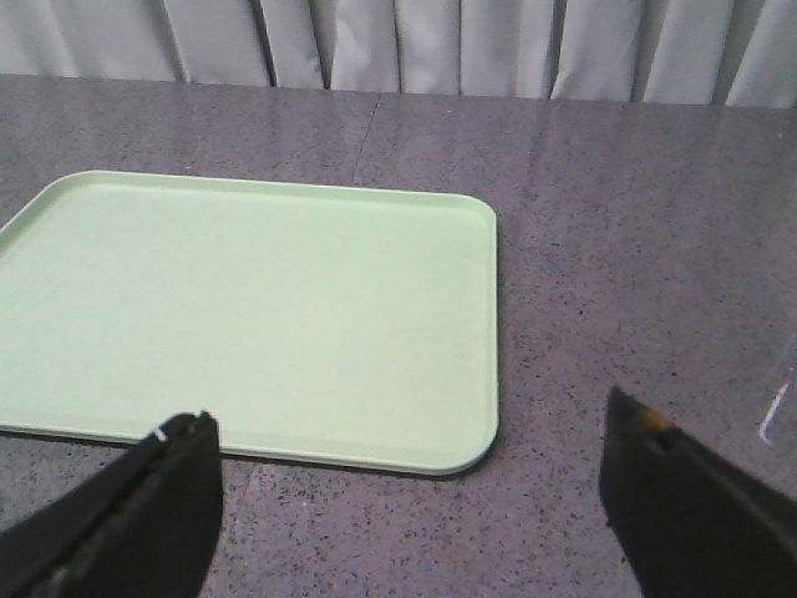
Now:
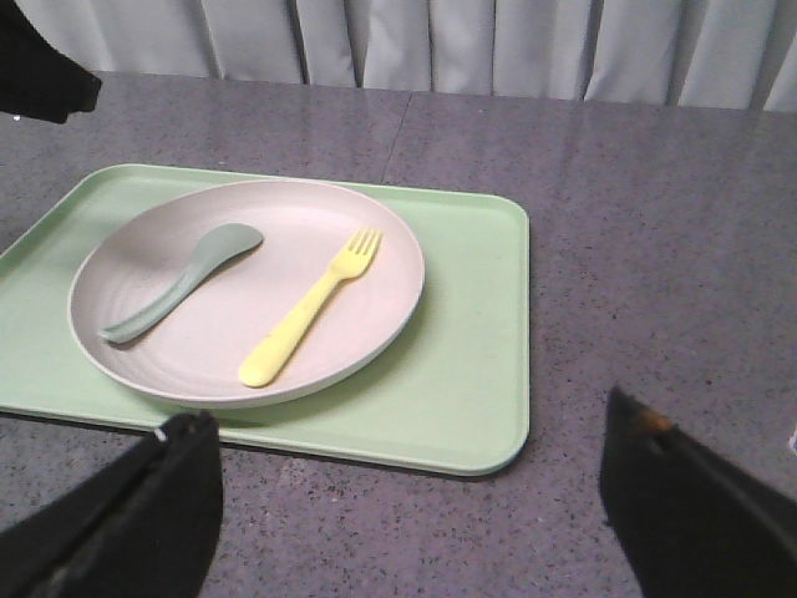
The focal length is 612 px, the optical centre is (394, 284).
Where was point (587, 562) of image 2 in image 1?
[556, 556]
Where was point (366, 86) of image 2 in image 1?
[334, 88]
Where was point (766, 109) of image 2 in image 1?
[727, 104]
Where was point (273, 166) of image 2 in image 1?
[241, 170]
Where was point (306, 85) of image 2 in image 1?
[274, 87]
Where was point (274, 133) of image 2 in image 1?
[242, 137]
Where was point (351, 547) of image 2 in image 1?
[322, 551]
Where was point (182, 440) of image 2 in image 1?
on the gripper
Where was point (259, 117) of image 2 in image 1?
[227, 121]
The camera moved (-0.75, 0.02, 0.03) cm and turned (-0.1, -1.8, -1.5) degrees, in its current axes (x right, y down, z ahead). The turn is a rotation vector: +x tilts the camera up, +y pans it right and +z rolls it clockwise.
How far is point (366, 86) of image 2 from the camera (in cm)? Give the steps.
Match in image 1: (334, 88)
Lens distortion: small
Without the rotation = (334, 88) rotated by (0.1, 1.8, 1.5) degrees = (358, 86)
Parallax in x = 358 - 366 = -8 px, too small to triangulate
Depth by eye ~ 71.8 cm
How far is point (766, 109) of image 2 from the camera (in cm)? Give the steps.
Match in image 1: (727, 104)
Lens distortion: small
Without the rotation = (727, 104) rotated by (0.1, 1.8, 1.5) degrees = (757, 109)
Parallax in x = 757 - 766 = -9 px, too small to triangulate
Depth by eye ~ 65.9 cm
